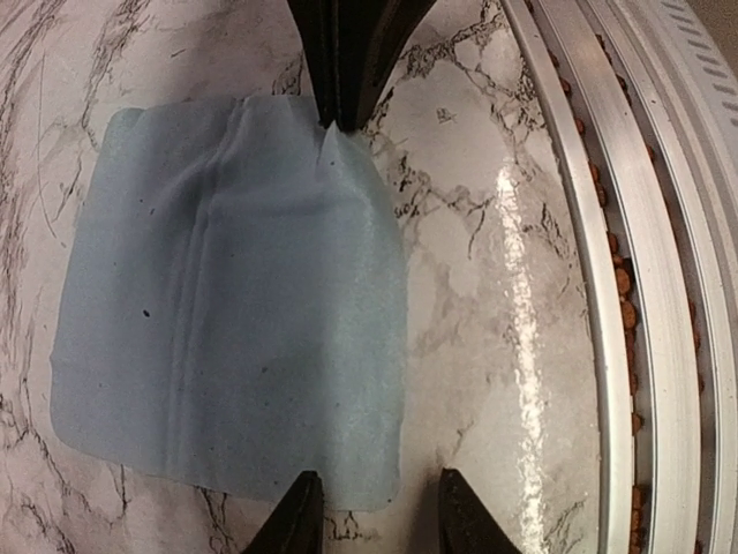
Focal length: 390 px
Which one is more distant from the lens: point x=701, y=241 or point x=92, y=35? -> point x=92, y=35
i need the depth for point x=302, y=314
Report lengths in centimeters. Roughly is fine. -> 11
What's the depth to point x=322, y=537? Report lengths in centimeters. Roughly is fine. -> 9
